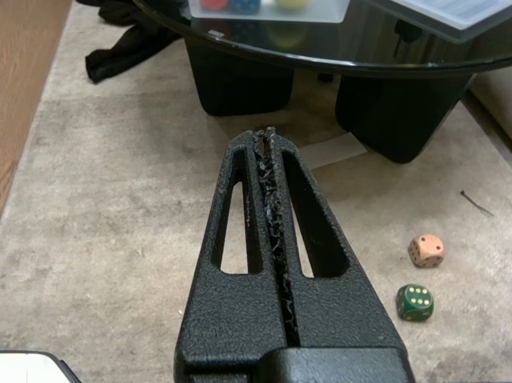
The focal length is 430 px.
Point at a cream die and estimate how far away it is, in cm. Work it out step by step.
Position in the image: (425, 251)
Endpoints: (410, 258), (443, 245)
Size in the image = sqrt((443 - 410)^2 + (258 - 245)^2) = 35 px
Real size: about 6.4 cm
Distance = focal length * real size / size in the image = 430 * 6.4 / 35 = 78.6 cm
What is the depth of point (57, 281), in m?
0.80
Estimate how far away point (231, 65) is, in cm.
103.7
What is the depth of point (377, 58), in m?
0.58
